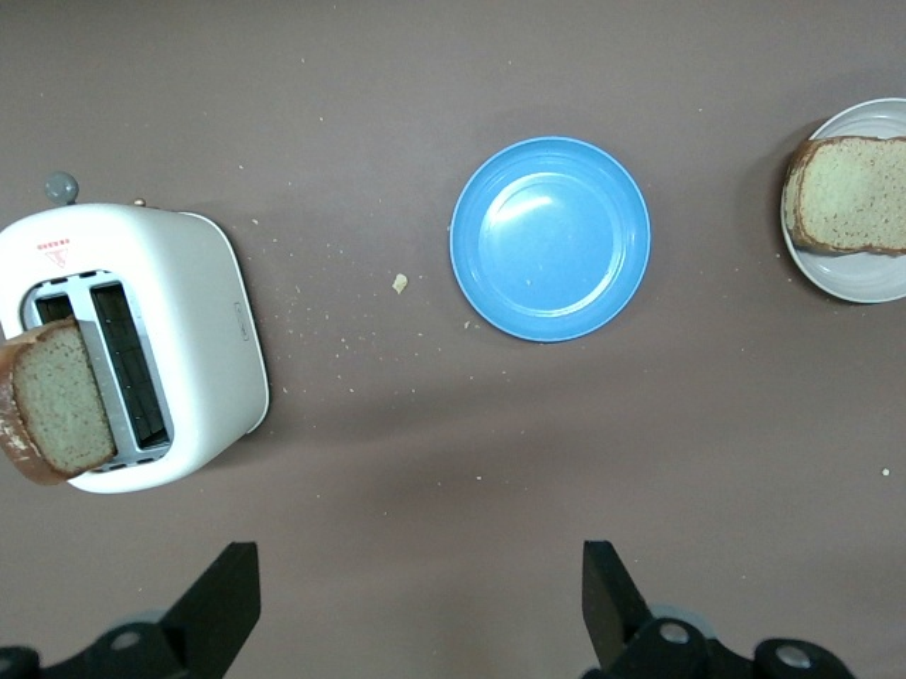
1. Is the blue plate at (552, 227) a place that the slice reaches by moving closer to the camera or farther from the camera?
farther
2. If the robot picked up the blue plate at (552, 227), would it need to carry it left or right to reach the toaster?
left
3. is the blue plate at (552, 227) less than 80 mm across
no
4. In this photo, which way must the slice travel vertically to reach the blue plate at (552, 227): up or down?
up
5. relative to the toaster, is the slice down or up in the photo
down
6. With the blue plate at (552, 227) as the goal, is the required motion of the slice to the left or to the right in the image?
right
